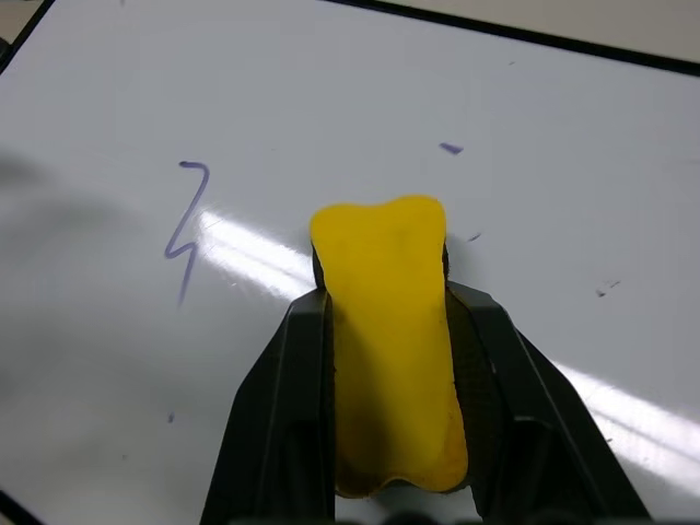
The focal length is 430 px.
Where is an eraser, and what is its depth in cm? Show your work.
Pixel: (387, 329)
Opposite edges: (375, 205), (403, 479)
Span in pixels = √((403 − 375)² + (479 − 205)²) = 275 px
Actual span ≈ 6.3 cm
Distance from the camera = focal length × actual span ÷ span in pixels = 430 × 6.3 ÷ 275 = 9.9 cm
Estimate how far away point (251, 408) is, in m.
0.065
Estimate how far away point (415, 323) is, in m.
0.094
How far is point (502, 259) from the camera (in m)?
0.125
